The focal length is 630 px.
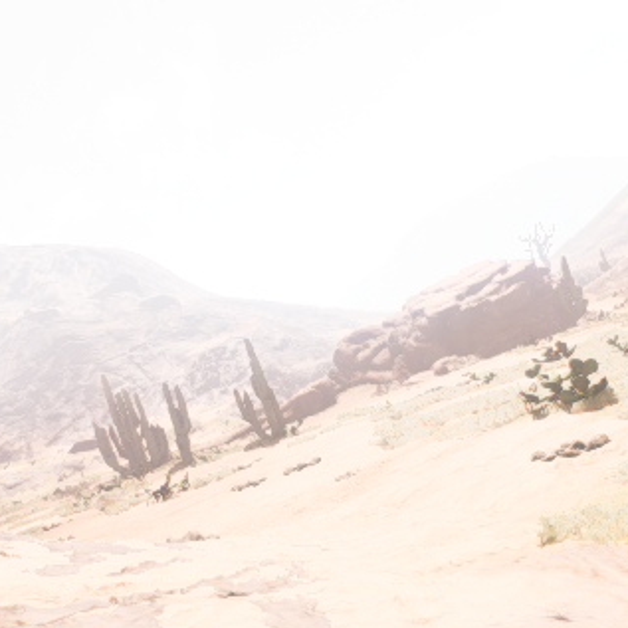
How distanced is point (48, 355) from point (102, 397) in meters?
12.2

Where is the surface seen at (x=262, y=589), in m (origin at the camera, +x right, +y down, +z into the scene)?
(-0.22, 1.18, 2.57)

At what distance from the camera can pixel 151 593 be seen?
2396mm

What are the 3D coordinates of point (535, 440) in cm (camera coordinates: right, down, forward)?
(246, 145, 692)

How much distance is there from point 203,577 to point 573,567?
1.69 m

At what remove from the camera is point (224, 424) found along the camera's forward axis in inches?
1819

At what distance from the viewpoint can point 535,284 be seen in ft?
111

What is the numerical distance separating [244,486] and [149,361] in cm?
6085

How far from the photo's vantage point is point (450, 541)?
393 centimetres

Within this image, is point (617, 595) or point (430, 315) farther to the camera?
point (430, 315)

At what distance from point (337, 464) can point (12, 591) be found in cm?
838

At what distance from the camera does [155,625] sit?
1983mm

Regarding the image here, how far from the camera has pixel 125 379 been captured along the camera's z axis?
220ft

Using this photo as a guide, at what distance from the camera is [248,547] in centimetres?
425

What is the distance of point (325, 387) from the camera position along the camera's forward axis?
104 feet

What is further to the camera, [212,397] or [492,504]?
[212,397]

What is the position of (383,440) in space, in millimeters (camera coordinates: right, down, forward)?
(1185, 2235, 10692)

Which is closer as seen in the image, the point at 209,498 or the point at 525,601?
the point at 525,601

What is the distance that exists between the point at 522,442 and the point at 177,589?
5.29m

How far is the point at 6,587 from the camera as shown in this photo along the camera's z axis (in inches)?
89.2

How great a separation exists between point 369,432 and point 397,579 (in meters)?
11.3

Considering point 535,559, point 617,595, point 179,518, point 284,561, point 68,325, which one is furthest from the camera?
point 68,325

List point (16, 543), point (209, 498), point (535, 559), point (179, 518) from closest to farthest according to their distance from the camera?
point (535, 559) → point (16, 543) → point (179, 518) → point (209, 498)
